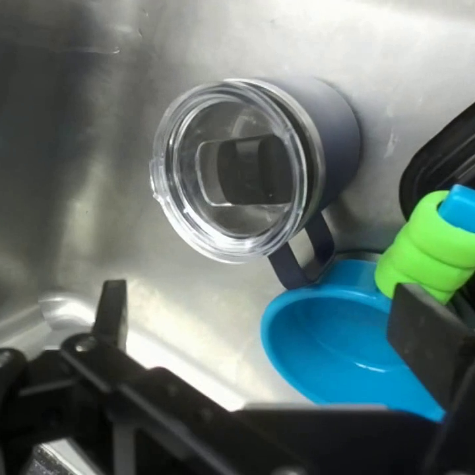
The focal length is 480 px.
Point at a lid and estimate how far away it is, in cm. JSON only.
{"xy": [228, 160], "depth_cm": 24.1}
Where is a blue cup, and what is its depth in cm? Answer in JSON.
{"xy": [331, 353], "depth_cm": 34.9}
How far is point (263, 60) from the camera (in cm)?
32.8
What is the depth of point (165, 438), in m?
0.08
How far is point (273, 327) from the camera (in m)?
0.33
